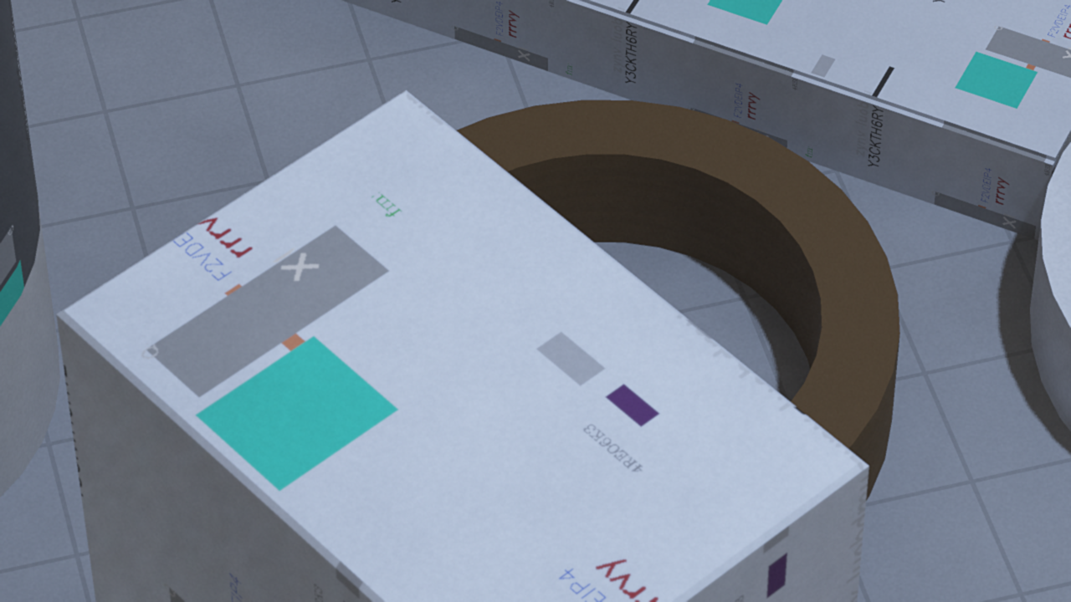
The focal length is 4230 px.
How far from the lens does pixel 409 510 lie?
0.544 meters

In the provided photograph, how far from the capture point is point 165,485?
1.870 feet

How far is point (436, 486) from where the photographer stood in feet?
1.795

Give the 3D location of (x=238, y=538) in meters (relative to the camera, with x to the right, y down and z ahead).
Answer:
(-0.039, 0.032, 0.560)

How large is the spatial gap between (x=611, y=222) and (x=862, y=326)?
6.3 cm

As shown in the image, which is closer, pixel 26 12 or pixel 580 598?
pixel 580 598

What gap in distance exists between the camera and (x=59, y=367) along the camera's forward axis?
0.767m

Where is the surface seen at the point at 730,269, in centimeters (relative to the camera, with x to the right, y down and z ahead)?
(3.6, -0.6, 78.0)

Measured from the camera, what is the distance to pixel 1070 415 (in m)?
0.753

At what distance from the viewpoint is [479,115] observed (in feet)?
2.650

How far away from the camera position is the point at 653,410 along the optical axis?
55.5cm

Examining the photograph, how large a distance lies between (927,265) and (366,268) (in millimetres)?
231

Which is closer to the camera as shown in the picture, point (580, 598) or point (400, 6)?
point (580, 598)

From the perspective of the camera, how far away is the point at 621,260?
0.783 m

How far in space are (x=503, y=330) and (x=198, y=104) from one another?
0.257 metres

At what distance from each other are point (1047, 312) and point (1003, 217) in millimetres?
39

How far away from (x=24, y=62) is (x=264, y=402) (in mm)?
275

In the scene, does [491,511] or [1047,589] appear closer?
[491,511]

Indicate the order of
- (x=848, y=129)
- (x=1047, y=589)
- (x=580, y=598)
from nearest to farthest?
(x=580, y=598) < (x=1047, y=589) < (x=848, y=129)

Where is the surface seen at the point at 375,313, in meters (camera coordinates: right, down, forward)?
(-0.021, 0.002, 0.566)

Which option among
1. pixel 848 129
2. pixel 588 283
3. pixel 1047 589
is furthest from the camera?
pixel 848 129

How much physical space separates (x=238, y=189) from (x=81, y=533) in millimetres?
85

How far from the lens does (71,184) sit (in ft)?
2.614
